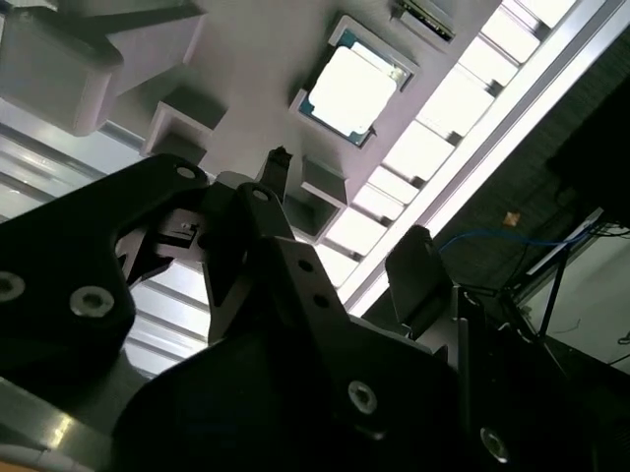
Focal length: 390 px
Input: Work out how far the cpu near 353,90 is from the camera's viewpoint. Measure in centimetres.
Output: 23.3 centimetres
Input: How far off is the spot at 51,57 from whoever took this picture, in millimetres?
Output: 109 millimetres
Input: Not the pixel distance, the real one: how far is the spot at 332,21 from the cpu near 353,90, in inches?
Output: 1.6 inches
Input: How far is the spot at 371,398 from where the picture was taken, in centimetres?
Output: 6.7 centimetres
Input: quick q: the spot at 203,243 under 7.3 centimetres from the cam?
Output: No
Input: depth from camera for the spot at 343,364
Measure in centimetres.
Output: 7.0 centimetres
